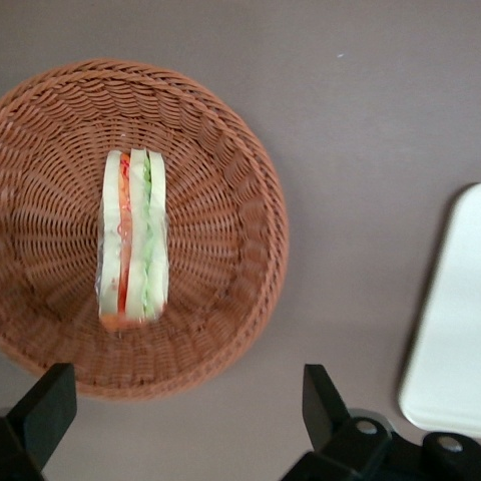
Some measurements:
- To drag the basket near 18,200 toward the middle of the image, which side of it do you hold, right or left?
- right
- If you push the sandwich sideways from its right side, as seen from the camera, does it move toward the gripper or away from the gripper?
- away from the gripper
